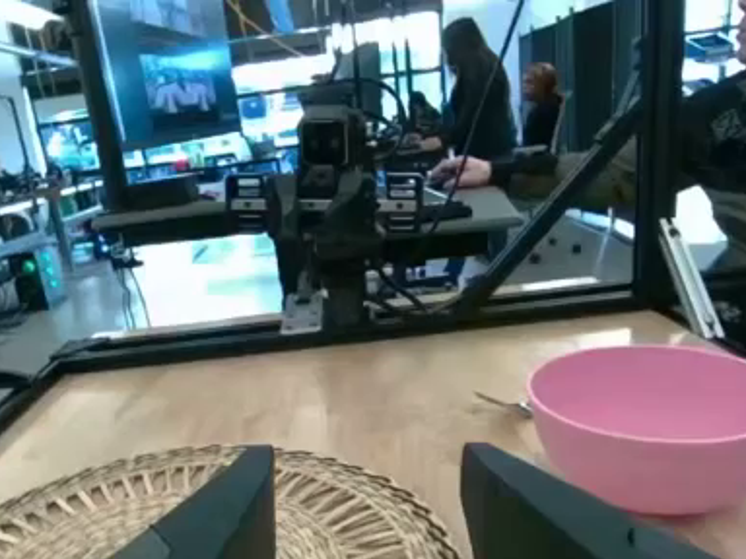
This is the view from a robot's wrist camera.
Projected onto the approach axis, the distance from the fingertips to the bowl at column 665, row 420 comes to 31 centimeters.
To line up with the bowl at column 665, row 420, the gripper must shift right.
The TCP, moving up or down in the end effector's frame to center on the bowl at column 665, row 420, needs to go 14 centimeters down.
